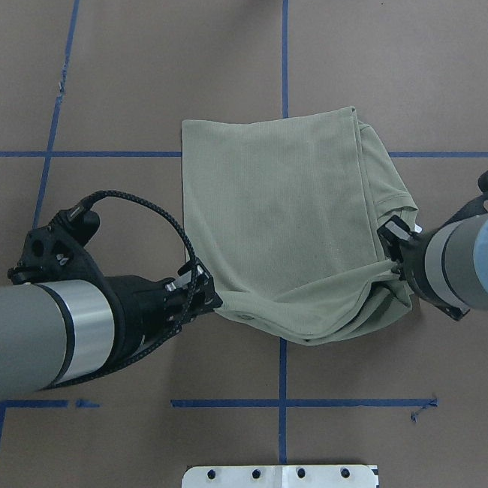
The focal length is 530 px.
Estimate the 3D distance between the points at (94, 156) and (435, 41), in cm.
65.1
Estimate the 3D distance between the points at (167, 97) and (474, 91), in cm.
55.0
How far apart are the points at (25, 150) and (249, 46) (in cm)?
43.6
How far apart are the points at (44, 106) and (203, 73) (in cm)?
28.5
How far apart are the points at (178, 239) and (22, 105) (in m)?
0.39
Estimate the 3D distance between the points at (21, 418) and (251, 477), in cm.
33.7
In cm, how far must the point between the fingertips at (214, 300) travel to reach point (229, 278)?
21.9
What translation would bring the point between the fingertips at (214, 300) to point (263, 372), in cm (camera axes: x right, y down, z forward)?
4.2, 13.5, 18.6
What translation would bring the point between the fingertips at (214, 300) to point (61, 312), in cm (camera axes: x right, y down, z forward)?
-6.8, -2.7, -22.5
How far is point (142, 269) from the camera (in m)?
0.82
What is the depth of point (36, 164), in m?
0.89
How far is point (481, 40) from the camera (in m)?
0.98
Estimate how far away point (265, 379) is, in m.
0.77
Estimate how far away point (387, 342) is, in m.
0.79
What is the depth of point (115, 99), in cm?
93.5
